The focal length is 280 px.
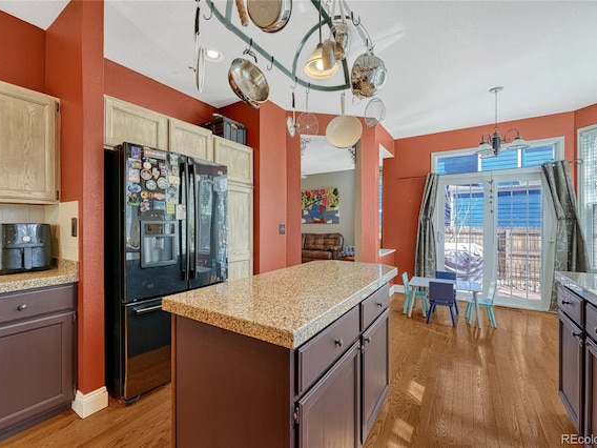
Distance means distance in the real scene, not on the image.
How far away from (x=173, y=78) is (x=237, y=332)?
277cm

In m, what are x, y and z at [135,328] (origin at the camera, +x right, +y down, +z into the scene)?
(-1.11, 0.71, 1.89)

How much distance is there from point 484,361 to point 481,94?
2856mm

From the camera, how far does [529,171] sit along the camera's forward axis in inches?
160

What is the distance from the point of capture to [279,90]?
3.11m

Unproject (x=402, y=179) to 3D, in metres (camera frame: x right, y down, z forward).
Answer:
(1.80, -0.78, 4.96)

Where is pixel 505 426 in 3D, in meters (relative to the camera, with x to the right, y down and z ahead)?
(1.28, 1.26, 1.78)

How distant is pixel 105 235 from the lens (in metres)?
1.96

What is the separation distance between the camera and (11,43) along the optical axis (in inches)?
78.4

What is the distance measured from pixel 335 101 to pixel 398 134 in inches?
70.3

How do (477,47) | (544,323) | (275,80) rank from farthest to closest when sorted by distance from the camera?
(544,323) → (275,80) → (477,47)

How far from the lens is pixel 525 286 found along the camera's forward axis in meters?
4.17

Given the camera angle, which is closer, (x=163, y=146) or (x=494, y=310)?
(x=163, y=146)

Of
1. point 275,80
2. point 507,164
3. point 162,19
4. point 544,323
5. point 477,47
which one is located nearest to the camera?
point 162,19

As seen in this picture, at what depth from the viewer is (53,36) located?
2.08 metres

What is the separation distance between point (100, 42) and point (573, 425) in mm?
3883

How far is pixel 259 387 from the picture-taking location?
0.95 meters

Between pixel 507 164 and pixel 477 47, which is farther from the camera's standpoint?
pixel 507 164

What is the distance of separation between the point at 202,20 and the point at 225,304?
2038 mm

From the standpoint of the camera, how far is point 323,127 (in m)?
3.85

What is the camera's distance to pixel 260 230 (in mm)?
3240

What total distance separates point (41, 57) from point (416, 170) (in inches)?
190
